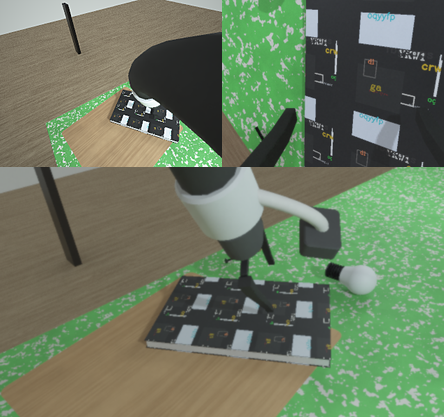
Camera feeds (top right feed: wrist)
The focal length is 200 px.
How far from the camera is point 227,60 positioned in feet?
0.892

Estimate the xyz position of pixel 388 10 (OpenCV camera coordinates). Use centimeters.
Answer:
(3.6, -4.8, 12.8)

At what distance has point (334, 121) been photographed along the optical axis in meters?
0.177

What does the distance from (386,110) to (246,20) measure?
18.4cm

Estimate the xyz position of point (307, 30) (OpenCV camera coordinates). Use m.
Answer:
(-0.021, -0.044, 0.170)

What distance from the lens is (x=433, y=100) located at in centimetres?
12.6

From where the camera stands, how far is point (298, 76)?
208mm

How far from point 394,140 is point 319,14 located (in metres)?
0.112

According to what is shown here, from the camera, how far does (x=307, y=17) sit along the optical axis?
6.56 inches

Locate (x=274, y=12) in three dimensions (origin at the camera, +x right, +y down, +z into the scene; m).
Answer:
(-0.059, -0.071, 0.206)

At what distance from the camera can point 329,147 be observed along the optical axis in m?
0.188

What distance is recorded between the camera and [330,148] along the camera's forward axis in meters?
0.188

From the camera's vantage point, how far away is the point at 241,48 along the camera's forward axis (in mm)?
250

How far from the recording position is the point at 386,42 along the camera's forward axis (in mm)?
134
